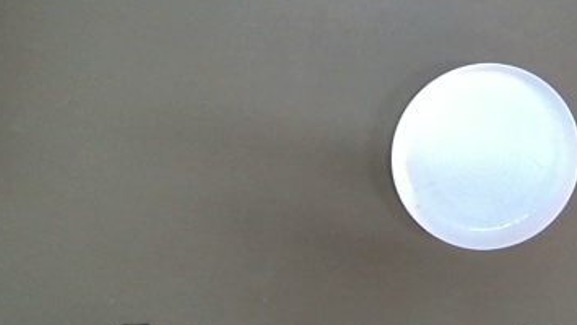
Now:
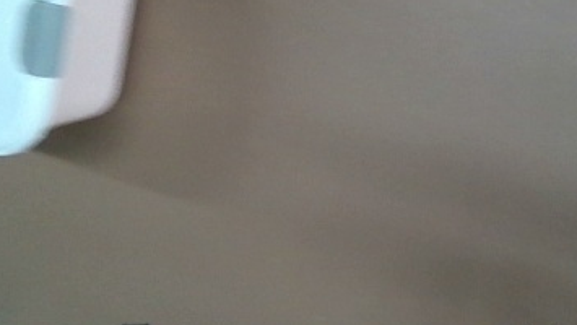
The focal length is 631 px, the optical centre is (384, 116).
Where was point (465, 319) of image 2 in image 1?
[263, 279]
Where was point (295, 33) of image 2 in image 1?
[55, 3]
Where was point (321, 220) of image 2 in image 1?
[104, 198]
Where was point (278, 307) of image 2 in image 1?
[67, 296]
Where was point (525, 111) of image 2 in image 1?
[302, 70]
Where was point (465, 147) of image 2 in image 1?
[247, 109]
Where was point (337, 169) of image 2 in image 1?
[116, 144]
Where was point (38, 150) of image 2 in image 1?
out of view
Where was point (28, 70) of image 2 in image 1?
out of view
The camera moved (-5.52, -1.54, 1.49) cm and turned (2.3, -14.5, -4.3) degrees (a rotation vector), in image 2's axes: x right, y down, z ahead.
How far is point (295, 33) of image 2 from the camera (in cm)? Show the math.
Match in image 1: (55, 3)
Lens distortion: small
With the camera's turn undone = (55, 3) rotated by (-2.3, 14.5, 4.3) degrees = (246, 21)
Parallax in x = 246 - 295 = -49 px
Pixels from centre = 246 - 384 = -138 px
Depth = (focal length * move right - pixels from centre * move ahead) / parallax = (631 * (-5.52) - (-138) * 1.49) / (-49) = (-3483.12 - (-205.62)) / (-49) = -3277.5 / (-49) = 66.9 cm
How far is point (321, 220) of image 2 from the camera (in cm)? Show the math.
Match in image 1: (104, 198)
Lens distortion: small
With the camera's turn undone = (104, 198) rotated by (-2.3, 14.5, 4.3) degrees = (272, 203)
Parallax in x = 272 - 321 = -49 px
Pixels from centre = 272 - 384 = -112 px
Depth = (focal length * move right - pixels from centre * move ahead) / parallax = (631 * (-5.52) - (-112) * 1.49) / (-49) = (-3483.12 - (-166.88)) / (-49) = -3316.24 / (-49) = 67.7 cm
